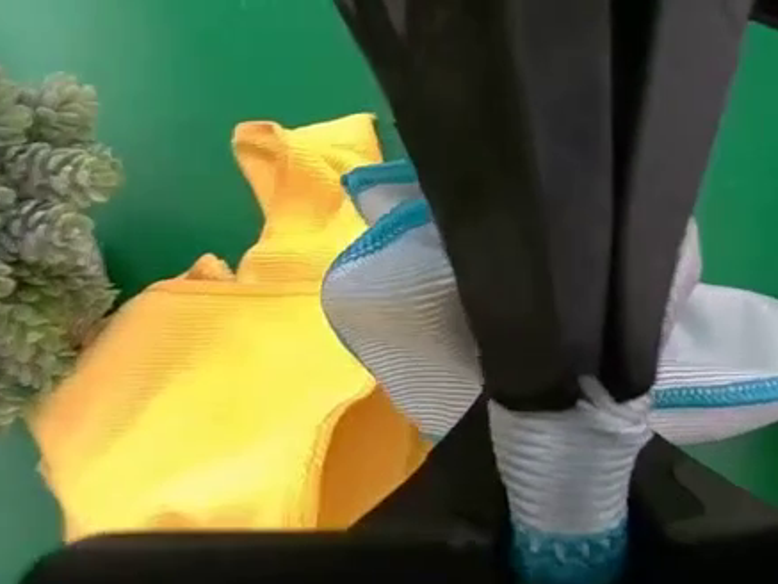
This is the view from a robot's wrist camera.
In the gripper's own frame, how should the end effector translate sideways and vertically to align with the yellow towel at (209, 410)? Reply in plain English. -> The sideways and vertical offset from the gripper's axis to the yellow towel at (209, 410) is 10.1 centimeters to the left and 4.2 centimeters down.
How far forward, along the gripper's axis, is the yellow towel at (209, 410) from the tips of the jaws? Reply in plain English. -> The approach-axis offset between the TCP and the yellow towel at (209, 410) is 7.7 centimeters.
